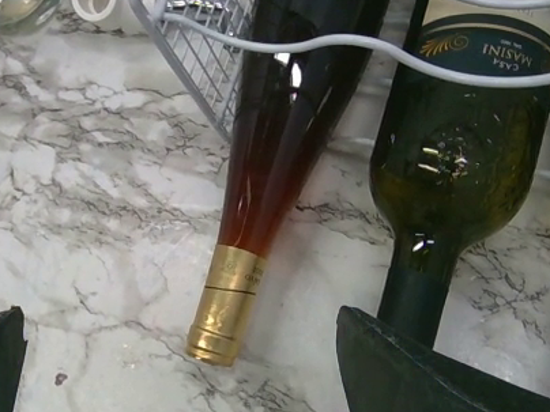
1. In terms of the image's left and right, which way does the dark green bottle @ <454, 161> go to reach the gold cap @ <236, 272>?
Left
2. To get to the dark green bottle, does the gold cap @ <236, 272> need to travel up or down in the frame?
Up
